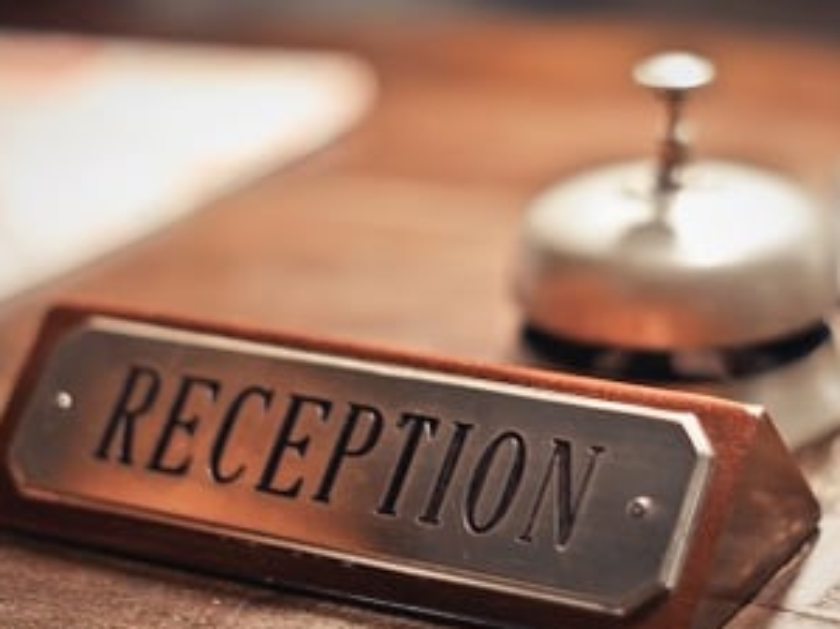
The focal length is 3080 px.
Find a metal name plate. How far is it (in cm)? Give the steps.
Pixel: (355, 473)
Edges: (9, 422), (810, 498)
Apparent span = √((810 - 9)² + (498 - 422)²) = 805 px
Physical span ≈ 17.3 cm
Depth = focal length · physical span / apparent span = 3080 · 17.3 / 805 = 66.2 cm
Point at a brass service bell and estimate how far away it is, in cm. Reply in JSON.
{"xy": [689, 276], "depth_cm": 70.7}
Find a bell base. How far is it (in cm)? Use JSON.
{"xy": [723, 374], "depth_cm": 71.7}
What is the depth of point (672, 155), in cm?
73.1
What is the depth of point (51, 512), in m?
0.68
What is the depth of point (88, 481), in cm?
68.2
